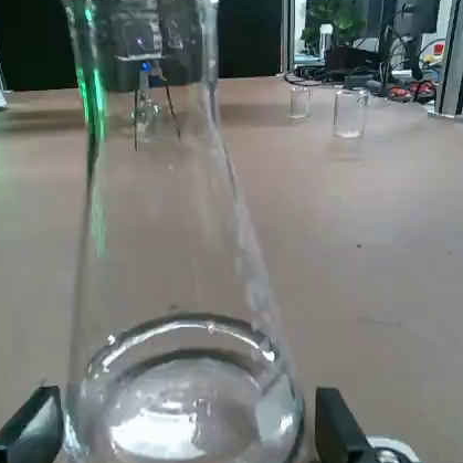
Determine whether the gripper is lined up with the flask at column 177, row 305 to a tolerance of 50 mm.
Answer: yes
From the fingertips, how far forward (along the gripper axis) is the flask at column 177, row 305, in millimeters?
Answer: 46 mm
